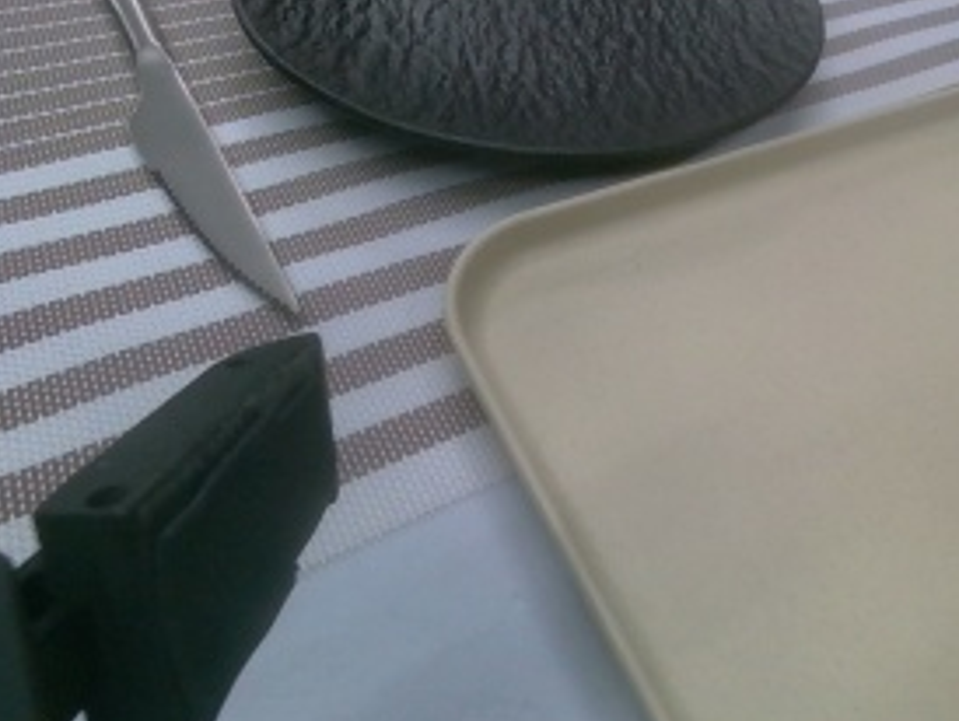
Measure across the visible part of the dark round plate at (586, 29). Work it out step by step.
Actual span ≈ 19.4 cm
Opposite edges: (243, 28), (820, 28)
Span in the image = 820 - 243 = 577 px
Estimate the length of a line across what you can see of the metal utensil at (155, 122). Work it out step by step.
Actual span ≈ 1.9 cm
Opposite edges: (134, 134), (193, 103)
Span in the image = √((193 - 134)² + (134 - 103)²) = 67 px
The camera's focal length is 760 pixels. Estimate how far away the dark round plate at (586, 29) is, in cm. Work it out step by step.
Depth = focal length × actual span / span in the image = 760 × 19.4 / 577 = 25.6 cm
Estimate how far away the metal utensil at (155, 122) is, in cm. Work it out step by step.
Depth = focal length × actual span / span in the image = 760 × 1.9 / 67 = 21.6 cm
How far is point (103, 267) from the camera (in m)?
0.195
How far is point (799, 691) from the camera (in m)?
0.151
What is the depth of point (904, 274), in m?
0.227
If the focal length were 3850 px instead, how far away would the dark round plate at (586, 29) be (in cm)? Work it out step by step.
Depth = focal length × actual span / span in the image = 3850 × 19.4 / 577 = 129.4 cm
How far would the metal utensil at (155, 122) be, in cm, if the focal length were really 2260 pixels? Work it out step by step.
Depth = focal length × actual span / span in the image = 2260 × 1.9 / 67 = 64.1 cm
